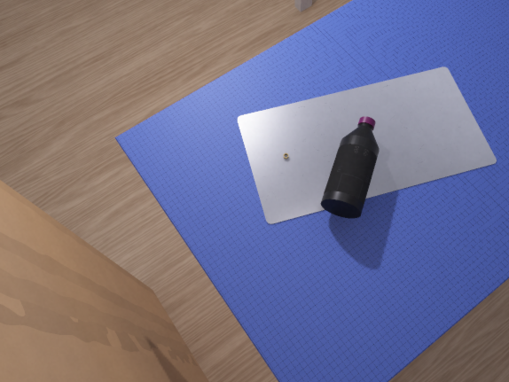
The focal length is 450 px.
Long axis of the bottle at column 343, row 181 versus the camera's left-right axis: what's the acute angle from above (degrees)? 70
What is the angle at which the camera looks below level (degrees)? 67
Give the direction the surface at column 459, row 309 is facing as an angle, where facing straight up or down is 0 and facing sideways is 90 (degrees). 0
